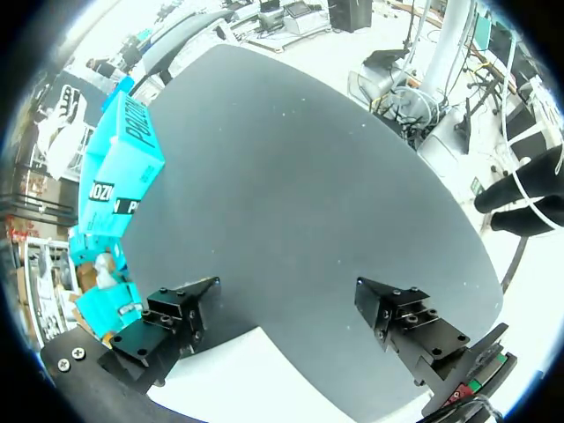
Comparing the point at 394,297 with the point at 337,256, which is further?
the point at 337,256

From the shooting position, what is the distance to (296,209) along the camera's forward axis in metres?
0.282

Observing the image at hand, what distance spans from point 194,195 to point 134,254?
27.1 cm

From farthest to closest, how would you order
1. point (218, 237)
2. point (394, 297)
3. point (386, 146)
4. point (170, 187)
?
point (170, 187)
point (218, 237)
point (386, 146)
point (394, 297)

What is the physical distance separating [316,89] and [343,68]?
1.343 meters

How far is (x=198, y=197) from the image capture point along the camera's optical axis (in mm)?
330

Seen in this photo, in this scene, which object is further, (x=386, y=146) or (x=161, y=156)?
(x=161, y=156)

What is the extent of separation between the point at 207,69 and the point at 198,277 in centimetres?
59.7

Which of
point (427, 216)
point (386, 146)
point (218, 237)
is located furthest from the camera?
point (218, 237)

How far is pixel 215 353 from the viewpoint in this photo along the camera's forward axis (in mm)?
264

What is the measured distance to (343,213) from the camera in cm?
26.4

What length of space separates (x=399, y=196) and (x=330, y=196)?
4.30 inches

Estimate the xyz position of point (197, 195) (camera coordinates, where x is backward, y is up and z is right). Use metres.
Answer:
(-0.332, 0.042, -0.174)

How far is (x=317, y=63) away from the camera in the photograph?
3.911 ft

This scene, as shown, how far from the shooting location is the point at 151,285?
0.340 m

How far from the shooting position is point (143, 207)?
1.236ft

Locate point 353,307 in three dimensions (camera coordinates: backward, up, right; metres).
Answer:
(-0.240, -0.134, 0.098)

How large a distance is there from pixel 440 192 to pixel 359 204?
15.0cm

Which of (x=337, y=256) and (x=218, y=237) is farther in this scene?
(x=218, y=237)

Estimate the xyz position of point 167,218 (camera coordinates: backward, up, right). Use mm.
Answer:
(-346, -3, -260)

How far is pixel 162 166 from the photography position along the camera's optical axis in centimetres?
37.3

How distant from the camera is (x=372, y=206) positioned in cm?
25.5

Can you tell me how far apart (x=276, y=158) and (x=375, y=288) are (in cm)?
26.4
